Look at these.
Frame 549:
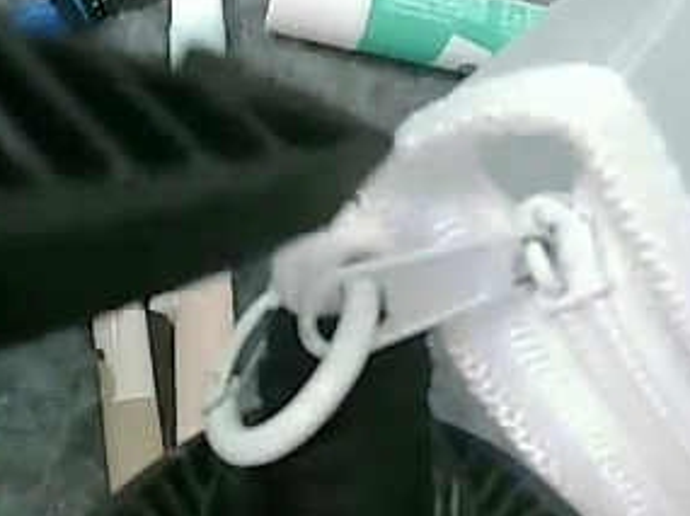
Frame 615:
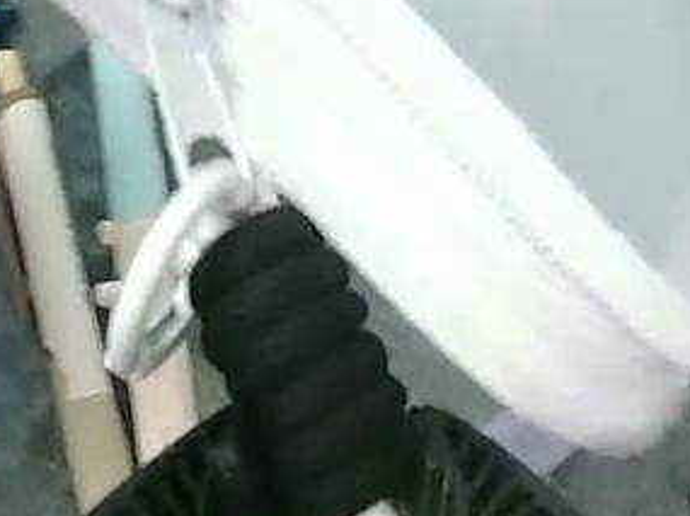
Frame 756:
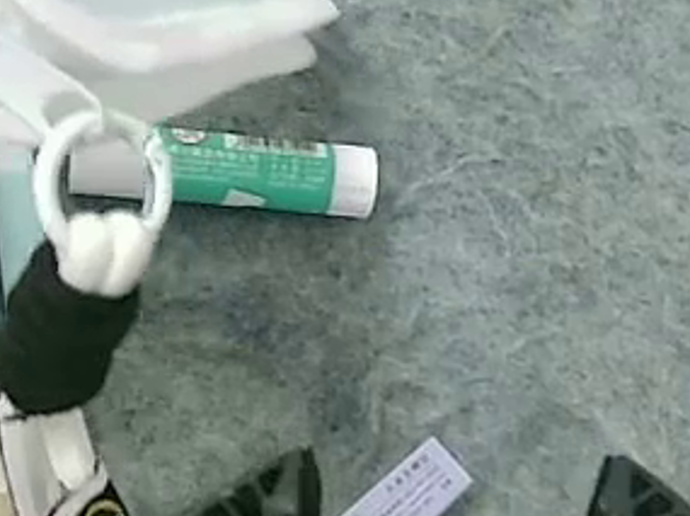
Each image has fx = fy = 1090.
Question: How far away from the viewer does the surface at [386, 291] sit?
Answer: 12.1in, roughly.

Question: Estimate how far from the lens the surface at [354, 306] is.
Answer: About 11.9in.

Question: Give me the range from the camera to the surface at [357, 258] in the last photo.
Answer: The depth is 12.3in.

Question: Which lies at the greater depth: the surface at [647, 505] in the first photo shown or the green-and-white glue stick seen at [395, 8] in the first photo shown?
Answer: My answer is the green-and-white glue stick seen at [395, 8] in the first photo shown.

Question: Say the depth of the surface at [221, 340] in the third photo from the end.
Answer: The camera is 8.8in from the surface at [221, 340] in the third photo from the end.

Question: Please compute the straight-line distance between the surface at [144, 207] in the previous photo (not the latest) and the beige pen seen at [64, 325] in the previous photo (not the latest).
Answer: Somewhere around 1.2in.

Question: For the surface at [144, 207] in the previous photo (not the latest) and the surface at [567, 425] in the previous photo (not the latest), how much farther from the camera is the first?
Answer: 3.8in farther.

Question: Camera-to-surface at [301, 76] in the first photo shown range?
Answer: Maybe 9.9in.

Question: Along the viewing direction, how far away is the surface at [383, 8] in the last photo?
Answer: It's about 14.2in away.

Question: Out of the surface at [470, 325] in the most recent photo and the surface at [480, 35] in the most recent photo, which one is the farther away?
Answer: The surface at [480, 35] in the most recent photo.

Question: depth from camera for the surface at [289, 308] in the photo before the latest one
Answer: Around 5.0in.

